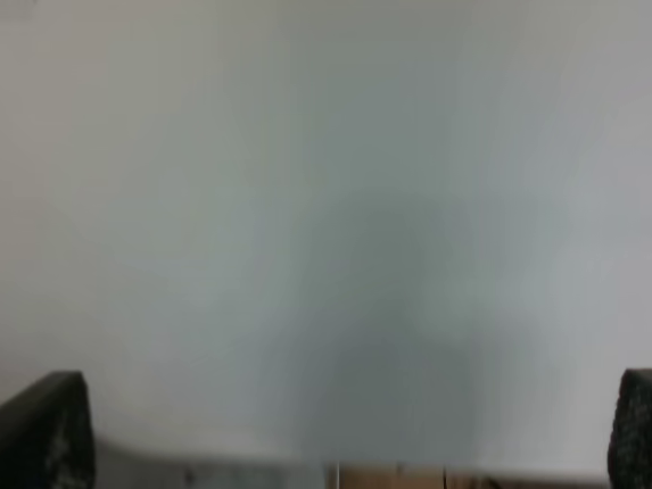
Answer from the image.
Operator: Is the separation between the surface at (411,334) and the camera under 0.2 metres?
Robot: No
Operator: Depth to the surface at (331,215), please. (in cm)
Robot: 27.6 centimetres
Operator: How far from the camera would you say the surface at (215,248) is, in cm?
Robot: 28.5 centimetres
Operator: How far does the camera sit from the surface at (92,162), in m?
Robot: 0.272 metres
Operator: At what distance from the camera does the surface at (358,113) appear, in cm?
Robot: 25.9 centimetres
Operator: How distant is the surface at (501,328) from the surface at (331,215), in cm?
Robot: 8.8 centimetres
